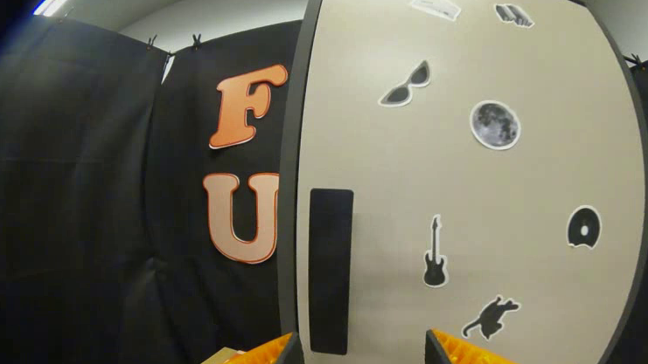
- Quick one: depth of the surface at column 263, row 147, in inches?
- about 33.0 inches
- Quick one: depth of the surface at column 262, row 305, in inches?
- about 31.0 inches
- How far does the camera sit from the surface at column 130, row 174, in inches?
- about 36.8 inches
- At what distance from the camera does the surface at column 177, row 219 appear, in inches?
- about 36.3 inches
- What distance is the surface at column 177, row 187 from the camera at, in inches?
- about 36.9 inches
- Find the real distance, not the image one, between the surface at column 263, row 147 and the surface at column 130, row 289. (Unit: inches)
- about 32.0 inches
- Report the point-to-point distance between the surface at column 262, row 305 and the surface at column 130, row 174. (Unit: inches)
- about 29.6 inches
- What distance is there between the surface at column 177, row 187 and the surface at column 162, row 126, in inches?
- about 12.0 inches
